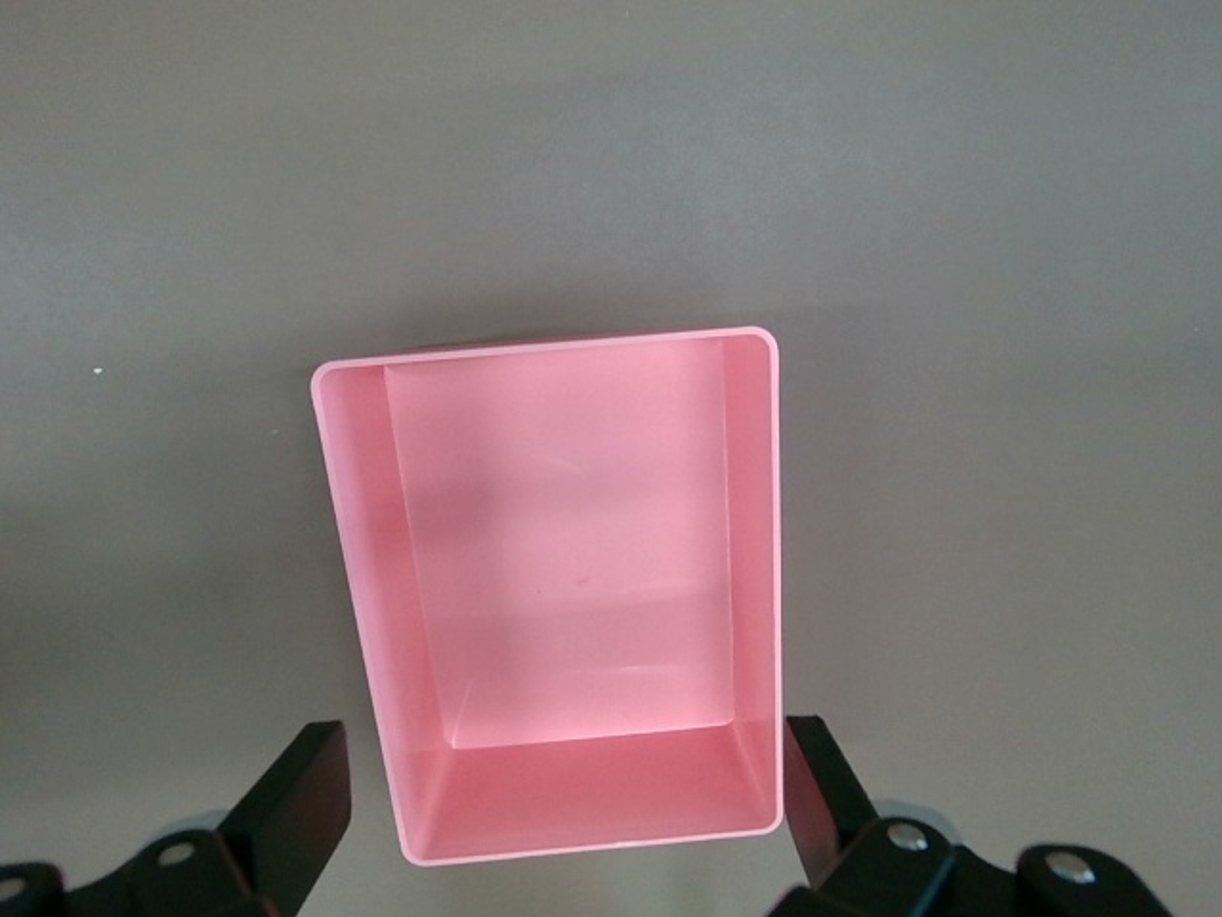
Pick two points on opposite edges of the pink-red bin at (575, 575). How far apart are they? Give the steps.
Actual span ≈ 32.3 cm
Edge pixels: (542, 344), (586, 849)
Span in the image = √((586 - 542)² + (849 - 344)²) = 507 px
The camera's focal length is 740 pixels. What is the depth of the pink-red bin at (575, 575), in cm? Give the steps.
Depth = focal length · actual span / span in the image = 740 · 32.3 / 507 = 47.1 cm
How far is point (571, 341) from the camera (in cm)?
39.0
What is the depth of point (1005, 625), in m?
0.545
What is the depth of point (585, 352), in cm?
47.3
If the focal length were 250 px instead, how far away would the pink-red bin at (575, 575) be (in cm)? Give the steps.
Depth = focal length · actual span / span in the image = 250 · 32.3 / 507 = 15.9 cm
